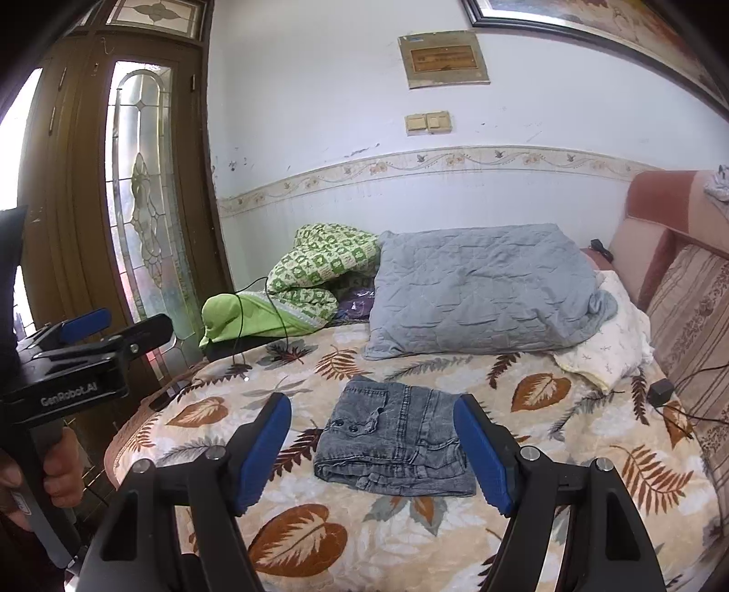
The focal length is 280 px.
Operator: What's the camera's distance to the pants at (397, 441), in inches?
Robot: 15.0
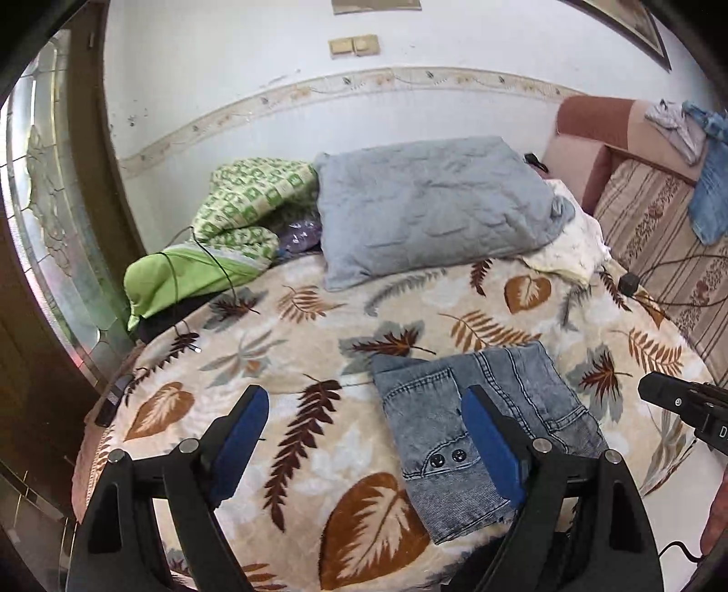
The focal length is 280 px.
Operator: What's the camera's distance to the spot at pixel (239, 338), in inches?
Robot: 20.8
